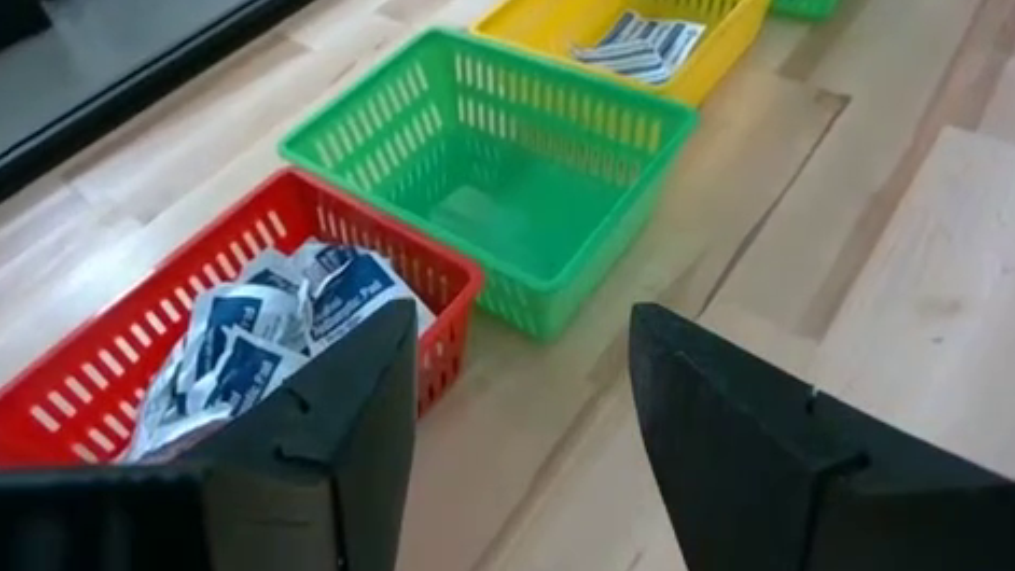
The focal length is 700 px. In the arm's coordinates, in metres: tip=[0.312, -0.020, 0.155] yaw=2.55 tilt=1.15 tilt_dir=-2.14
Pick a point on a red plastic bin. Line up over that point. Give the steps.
Red plastic bin: at (93, 386)
Where the gripper would land: below the image
Offset right in the image: about -0.158 m
Offset up in the image: about 0.075 m
Image right, in the arm's axes = (cos(yaw), sin(yaw)) = (cos(2.55), sin(2.55)) = (-0.830, 0.558)
Image up, in the arm's axes = (-sin(yaw), cos(yaw)) = (-0.558, -0.830)
Move = offset right * image right + offset up * image up = -0.158 * (-0.830, 0.558) + 0.075 * (-0.558, -0.830) = (0.089, -0.150) m
Goal = tip + move = (0.312, -0.020) + (0.089, -0.150) = (0.401, -0.170) m
Length of the move = sqrt(0.089^2 + (-0.150)^2) = 0.174 m
Already lined up (within 0.02 m)? 0.174 >= 0.02, so no
